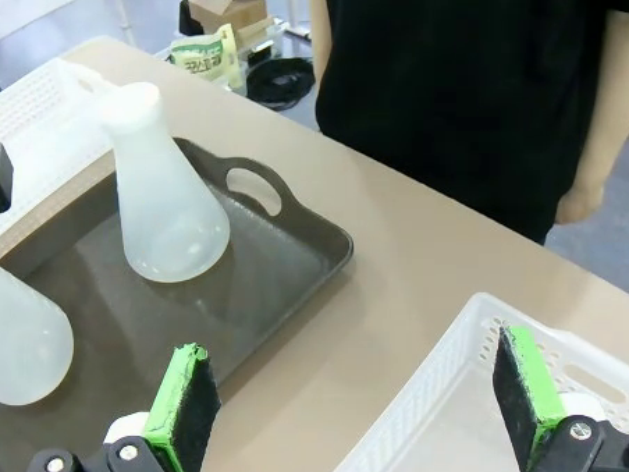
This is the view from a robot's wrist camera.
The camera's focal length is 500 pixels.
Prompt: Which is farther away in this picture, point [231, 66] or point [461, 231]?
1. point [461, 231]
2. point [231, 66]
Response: 2

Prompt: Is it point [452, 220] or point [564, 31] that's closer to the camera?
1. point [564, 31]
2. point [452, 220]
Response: 1

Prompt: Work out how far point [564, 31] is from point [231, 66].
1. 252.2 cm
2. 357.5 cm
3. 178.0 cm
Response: 3

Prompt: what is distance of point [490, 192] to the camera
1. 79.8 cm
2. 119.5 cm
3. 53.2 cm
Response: 3

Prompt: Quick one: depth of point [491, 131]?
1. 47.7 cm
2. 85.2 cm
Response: 1

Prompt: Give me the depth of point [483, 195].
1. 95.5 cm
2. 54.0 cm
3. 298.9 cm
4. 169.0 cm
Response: 2

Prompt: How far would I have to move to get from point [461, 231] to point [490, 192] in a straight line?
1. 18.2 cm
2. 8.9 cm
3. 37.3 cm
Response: 2

